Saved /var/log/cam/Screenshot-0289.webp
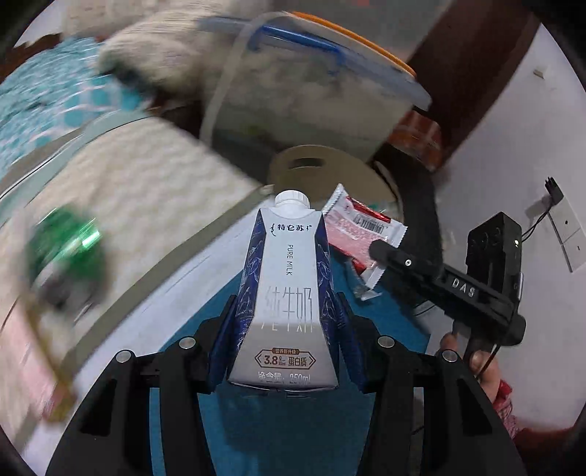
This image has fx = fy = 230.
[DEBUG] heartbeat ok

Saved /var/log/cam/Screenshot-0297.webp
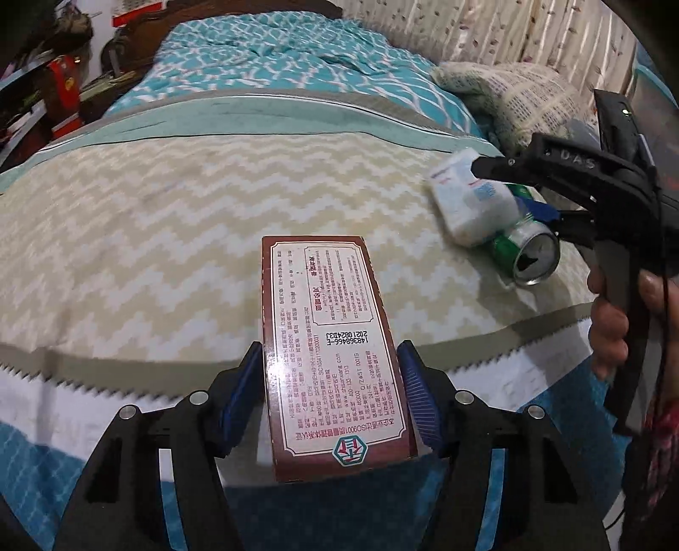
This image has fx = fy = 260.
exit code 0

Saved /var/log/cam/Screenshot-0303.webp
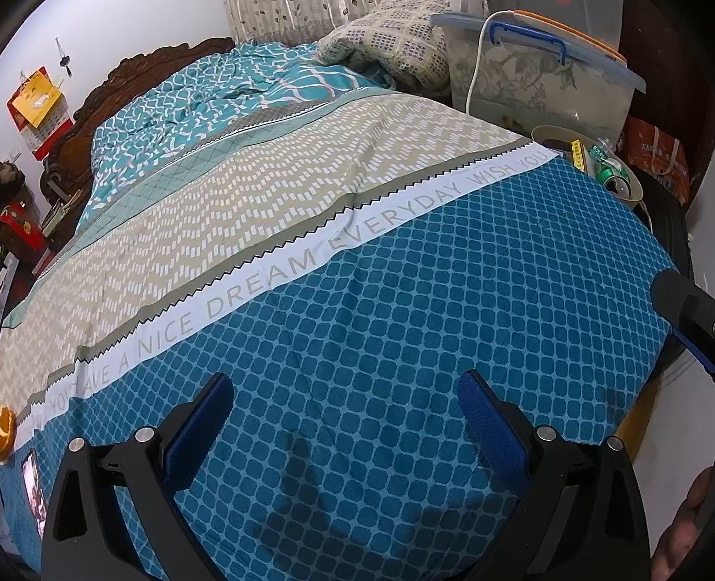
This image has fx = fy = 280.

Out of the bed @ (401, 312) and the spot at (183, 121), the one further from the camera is the spot at (183, 121).
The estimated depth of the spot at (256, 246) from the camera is 24.0 cm.
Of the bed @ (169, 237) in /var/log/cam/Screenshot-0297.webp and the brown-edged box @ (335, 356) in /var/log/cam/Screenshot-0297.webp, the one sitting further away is the bed.
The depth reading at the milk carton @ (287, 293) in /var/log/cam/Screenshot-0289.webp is 10.2 cm.
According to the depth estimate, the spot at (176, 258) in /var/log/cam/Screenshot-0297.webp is 14.9 cm from the camera.
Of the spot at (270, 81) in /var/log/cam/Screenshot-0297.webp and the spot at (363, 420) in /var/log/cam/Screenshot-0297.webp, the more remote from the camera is the spot at (270, 81) in /var/log/cam/Screenshot-0297.webp.
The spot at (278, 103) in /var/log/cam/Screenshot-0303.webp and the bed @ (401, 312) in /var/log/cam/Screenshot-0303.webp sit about 61.1 cm from each other.
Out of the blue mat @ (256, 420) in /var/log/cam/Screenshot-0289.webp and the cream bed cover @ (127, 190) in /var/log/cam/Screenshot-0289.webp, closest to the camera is the blue mat.
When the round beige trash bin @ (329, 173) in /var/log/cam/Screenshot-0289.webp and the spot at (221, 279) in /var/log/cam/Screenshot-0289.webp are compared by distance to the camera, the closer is the spot at (221, 279) in /var/log/cam/Screenshot-0289.webp.
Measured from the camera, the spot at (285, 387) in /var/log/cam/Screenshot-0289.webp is 7.8 cm away.
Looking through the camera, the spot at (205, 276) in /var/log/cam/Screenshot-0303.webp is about 23.0 cm away.
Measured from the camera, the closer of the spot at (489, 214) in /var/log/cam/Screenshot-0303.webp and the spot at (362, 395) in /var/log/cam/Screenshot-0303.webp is the spot at (362, 395) in /var/log/cam/Screenshot-0303.webp.
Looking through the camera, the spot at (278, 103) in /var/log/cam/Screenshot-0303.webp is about 53.5 cm away.
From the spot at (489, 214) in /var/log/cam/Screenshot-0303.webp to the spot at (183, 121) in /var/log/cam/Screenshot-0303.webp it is 113.8 cm.
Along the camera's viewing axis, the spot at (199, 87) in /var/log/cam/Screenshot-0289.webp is 39.6 cm out.
